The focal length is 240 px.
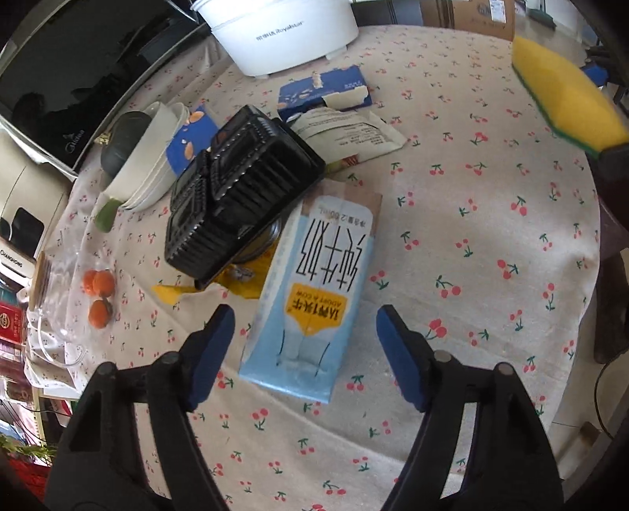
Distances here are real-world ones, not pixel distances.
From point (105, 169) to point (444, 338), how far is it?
0.40 meters

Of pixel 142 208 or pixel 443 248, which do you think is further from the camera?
pixel 142 208

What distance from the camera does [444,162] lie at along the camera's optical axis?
145 millimetres

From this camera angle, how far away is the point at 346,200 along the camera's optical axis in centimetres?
12.8

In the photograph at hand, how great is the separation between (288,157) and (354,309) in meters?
0.08

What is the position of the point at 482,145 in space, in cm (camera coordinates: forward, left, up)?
(13.6, -13.8, 7.8)

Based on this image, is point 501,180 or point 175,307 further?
point 175,307

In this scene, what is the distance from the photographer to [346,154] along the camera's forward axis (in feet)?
0.55

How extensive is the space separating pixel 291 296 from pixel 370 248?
1.86 inches

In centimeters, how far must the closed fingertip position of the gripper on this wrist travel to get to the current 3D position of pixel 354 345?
4.0

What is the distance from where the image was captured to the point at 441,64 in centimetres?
19.0

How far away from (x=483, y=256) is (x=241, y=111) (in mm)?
201

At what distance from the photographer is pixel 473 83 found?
0.16 m

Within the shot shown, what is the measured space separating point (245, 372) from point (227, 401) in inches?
2.79

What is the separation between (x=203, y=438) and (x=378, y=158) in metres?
0.27

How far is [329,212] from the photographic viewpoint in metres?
0.13

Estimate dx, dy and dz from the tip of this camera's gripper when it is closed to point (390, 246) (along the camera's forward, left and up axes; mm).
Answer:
(21, -57, 36)

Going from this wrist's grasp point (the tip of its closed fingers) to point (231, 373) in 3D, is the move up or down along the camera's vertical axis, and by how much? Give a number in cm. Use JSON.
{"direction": "down", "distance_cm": 5.9}

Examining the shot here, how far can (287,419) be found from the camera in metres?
0.13

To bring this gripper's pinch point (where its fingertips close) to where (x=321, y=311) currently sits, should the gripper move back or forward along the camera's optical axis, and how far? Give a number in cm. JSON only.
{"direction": "back", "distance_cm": 1.9}

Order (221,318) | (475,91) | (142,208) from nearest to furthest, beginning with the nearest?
(221,318), (475,91), (142,208)

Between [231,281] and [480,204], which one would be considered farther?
[231,281]

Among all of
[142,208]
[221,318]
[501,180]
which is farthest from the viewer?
[142,208]

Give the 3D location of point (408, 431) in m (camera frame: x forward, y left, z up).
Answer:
(0.102, -0.062, -0.109)

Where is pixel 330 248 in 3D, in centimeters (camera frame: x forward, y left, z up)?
(12.0, -1.3, -0.1)

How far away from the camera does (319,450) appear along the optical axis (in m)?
0.11

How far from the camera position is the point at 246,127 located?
134mm
